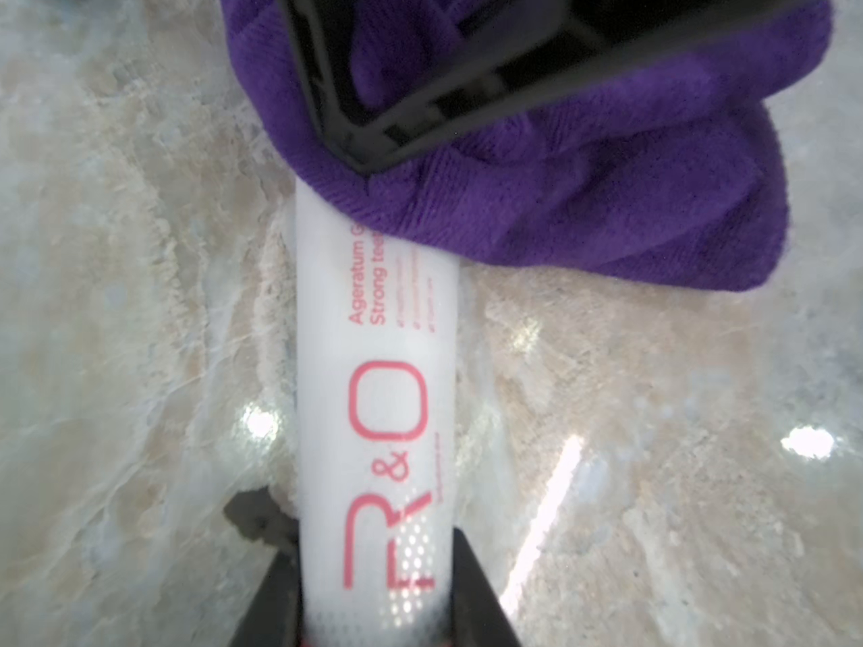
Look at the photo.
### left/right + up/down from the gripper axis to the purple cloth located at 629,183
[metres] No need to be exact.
0.06 m right, 0.06 m up

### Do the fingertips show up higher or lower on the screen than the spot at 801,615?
Higher

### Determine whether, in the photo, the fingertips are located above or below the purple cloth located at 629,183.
Below

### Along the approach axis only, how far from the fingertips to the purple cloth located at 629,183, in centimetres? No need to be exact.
Around 4 cm

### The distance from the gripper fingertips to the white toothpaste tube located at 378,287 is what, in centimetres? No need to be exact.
Around 5 cm

